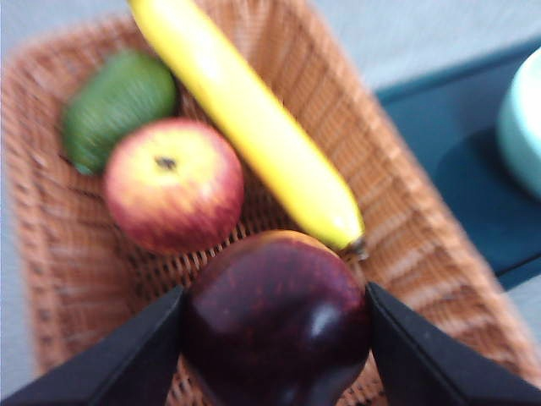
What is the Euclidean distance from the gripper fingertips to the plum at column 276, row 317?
Straight-line range from the fingertips to the plum at column 276, row 317: 0.8 inches.
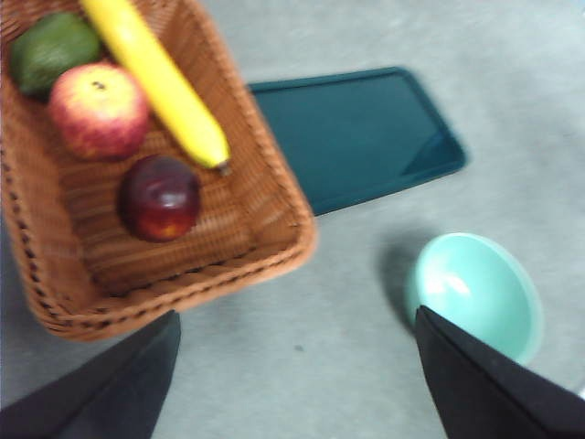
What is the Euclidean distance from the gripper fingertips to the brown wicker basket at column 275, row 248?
Straight-line range from the fingertips to the brown wicker basket at column 275, row 248: 8.1 inches.
